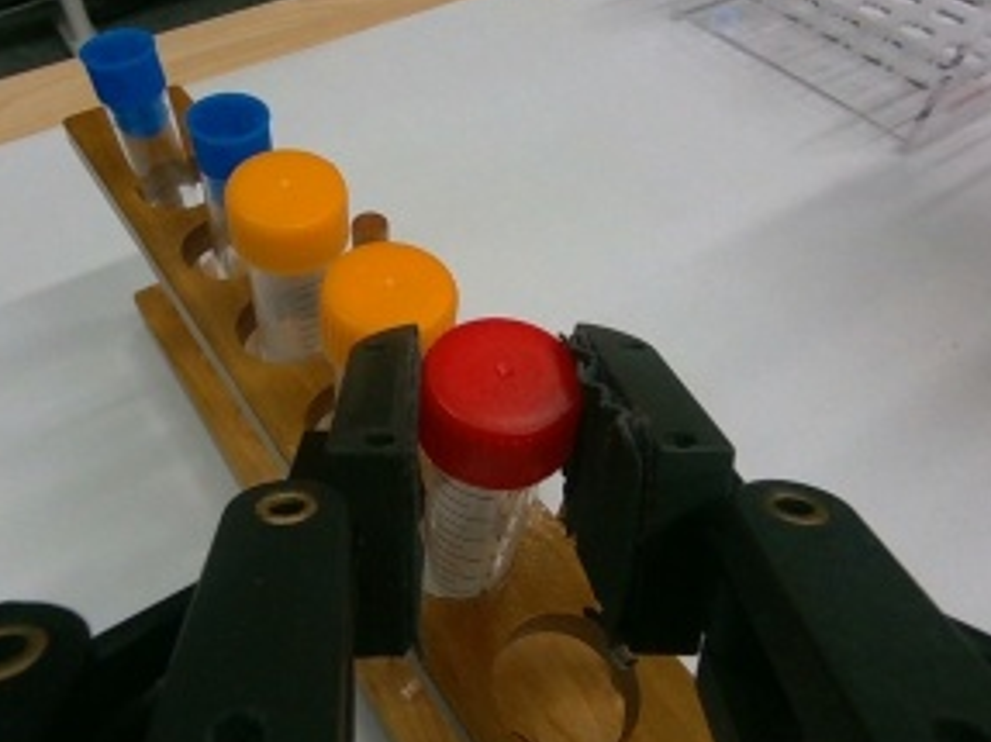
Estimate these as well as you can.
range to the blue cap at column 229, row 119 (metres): 0.150
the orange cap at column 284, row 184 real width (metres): 0.020
